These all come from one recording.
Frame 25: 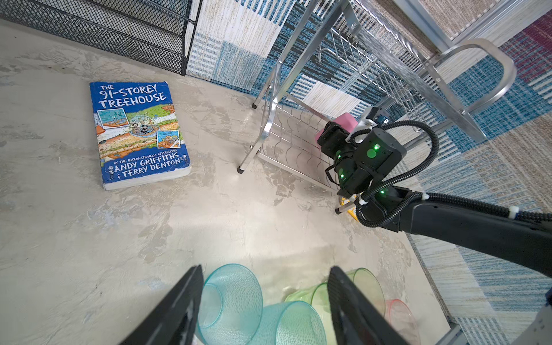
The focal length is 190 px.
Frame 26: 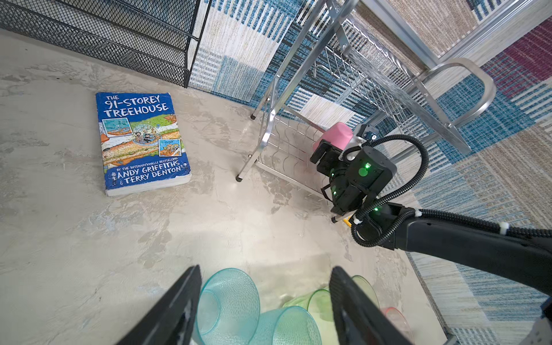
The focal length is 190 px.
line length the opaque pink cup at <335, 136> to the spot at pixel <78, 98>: 578 millimetres
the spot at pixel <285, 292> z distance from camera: 385 millimetres
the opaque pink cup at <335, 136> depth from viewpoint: 536 millimetres
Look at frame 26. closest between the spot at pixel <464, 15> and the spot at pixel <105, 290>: The spot at pixel <105, 290>
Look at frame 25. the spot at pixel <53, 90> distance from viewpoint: 334 millimetres
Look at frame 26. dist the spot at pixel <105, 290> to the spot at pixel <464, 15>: 1025 millimetres
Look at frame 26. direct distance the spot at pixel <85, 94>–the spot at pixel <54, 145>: 121 millimetres
